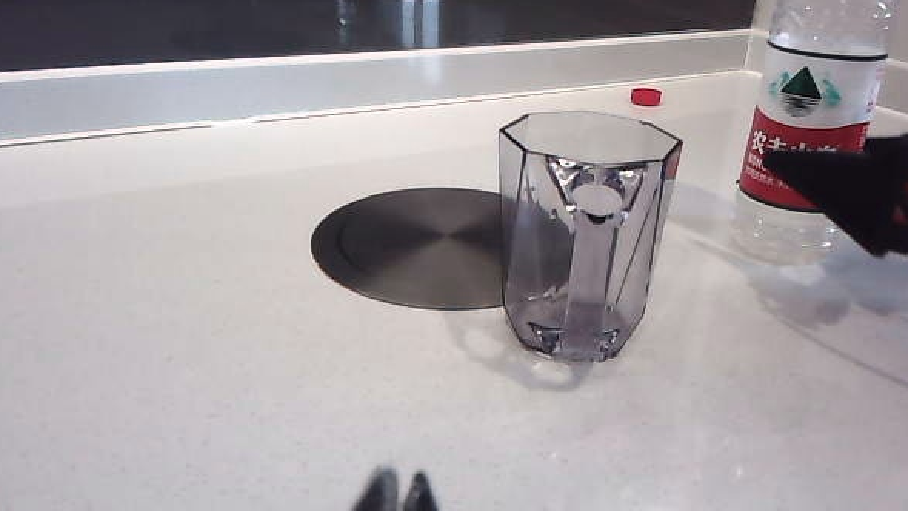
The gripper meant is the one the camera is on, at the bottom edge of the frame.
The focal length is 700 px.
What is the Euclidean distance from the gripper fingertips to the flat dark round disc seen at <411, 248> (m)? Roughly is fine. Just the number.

0.34

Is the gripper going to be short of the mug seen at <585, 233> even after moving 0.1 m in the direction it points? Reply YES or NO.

YES.

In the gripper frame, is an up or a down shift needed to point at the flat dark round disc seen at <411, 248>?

down

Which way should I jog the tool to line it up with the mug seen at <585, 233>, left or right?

right

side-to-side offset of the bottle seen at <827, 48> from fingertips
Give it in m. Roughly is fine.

right 0.19

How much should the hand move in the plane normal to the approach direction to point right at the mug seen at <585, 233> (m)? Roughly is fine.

right 0.06; down 0.07

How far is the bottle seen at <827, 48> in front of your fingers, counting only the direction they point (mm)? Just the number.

300

